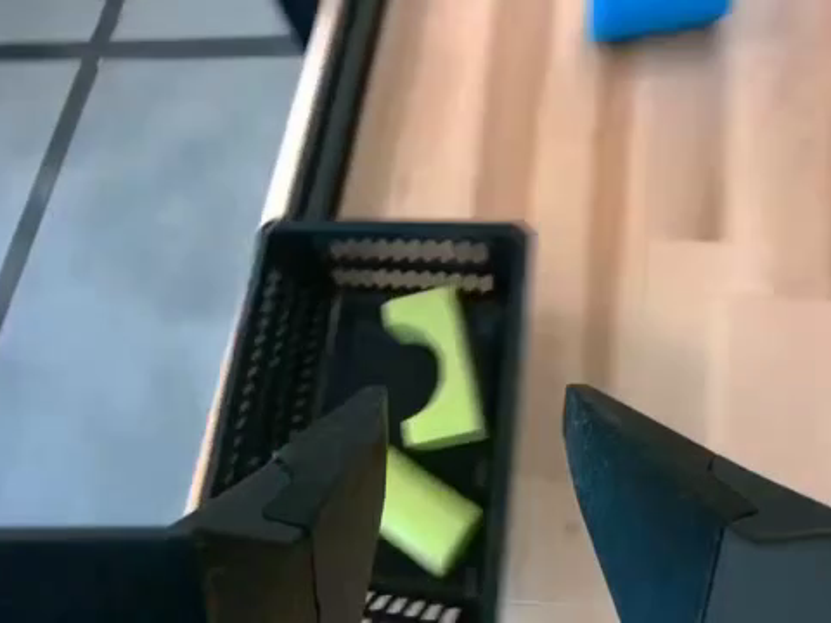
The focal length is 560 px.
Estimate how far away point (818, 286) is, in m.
0.232
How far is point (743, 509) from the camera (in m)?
0.061
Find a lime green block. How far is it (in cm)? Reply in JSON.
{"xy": [430, 518], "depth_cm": 21.6}
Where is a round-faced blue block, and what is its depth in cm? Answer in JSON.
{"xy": [613, 28], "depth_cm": 28.0}
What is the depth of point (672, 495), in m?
0.068
